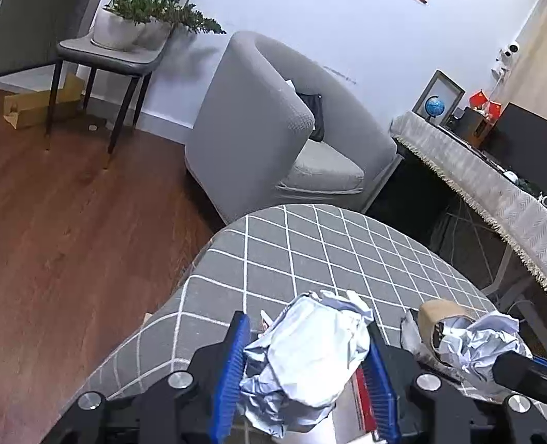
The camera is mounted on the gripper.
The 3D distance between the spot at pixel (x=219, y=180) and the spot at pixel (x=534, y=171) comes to 141.7 cm.
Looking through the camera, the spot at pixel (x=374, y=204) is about 162.5 cm away.
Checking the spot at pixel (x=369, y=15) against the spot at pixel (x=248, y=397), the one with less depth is the spot at pixel (x=248, y=397).
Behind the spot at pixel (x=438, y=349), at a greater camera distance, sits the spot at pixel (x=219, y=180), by 89.1 cm.
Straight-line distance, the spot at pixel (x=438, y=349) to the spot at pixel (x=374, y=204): 154.1 cm.
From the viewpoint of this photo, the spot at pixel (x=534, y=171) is 112.0 cm away.
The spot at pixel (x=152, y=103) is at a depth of 146.9 cm.
